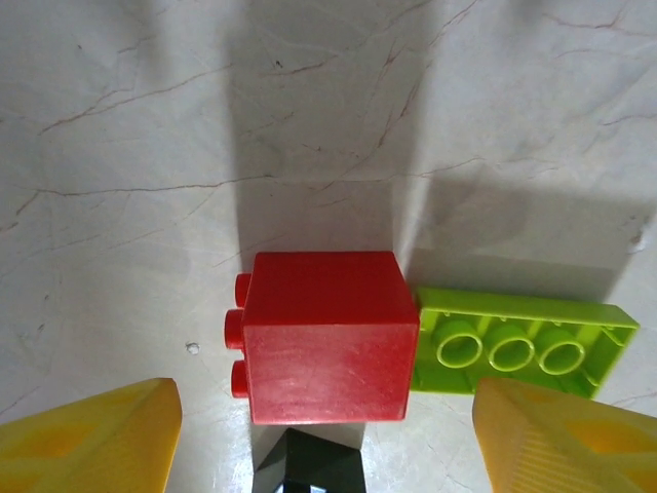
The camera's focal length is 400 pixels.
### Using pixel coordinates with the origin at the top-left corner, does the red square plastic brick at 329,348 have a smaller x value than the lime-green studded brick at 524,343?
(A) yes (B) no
A

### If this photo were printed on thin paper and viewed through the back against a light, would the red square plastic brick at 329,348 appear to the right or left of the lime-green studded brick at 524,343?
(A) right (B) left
A

